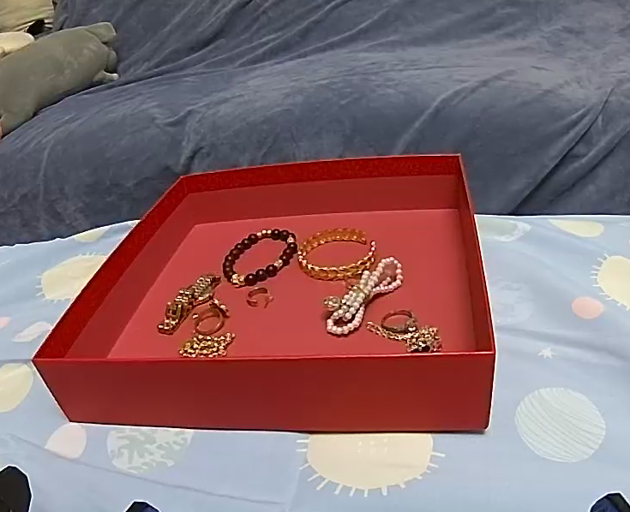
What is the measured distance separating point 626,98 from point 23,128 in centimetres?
121.4

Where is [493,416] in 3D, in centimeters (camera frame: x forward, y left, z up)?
(24.2, -8.8, -7.8)

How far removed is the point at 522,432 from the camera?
0.230 meters

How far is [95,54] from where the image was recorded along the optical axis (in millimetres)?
1243

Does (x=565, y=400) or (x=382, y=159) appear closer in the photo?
(x=565, y=400)

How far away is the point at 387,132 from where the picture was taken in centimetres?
82.4

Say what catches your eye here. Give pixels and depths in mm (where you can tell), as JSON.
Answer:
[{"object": "gold watch", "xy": [189, 304], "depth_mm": 355}, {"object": "gold cuff bracelet", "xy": [336, 255]}, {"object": "red open box", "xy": [279, 388], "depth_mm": 236}, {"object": "dark bead bracelet", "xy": [259, 257]}, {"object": "gold chain", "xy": [207, 347]}, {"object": "pearl strand", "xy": [364, 298]}]

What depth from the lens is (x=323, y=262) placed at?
1.271ft

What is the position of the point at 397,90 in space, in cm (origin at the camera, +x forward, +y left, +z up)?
(83.2, -12.8, 27.5)

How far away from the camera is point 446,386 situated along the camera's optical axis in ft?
0.720

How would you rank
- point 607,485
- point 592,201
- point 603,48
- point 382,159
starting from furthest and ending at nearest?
point 603,48 > point 592,201 > point 382,159 > point 607,485

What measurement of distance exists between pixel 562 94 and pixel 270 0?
28.76 inches

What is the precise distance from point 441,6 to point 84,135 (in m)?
0.797

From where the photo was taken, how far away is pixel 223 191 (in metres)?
0.457

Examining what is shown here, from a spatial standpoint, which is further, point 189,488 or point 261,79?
point 261,79

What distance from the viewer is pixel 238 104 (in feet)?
2.939

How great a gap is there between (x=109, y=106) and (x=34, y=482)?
3.066 ft

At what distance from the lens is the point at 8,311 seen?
0.405 m
